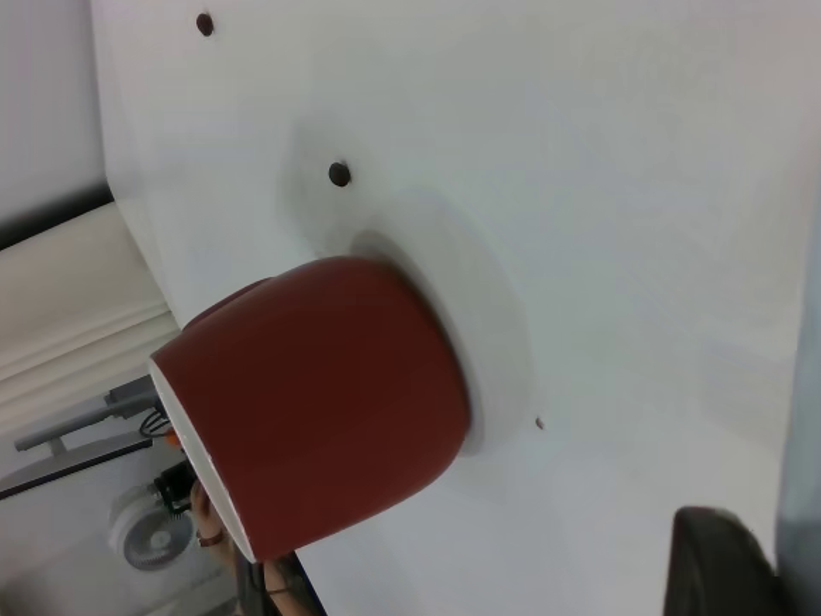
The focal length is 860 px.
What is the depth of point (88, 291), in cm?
89.7
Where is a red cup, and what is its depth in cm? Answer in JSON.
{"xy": [314, 392], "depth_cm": 27.0}
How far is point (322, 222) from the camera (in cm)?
35.5
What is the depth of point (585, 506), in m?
0.263
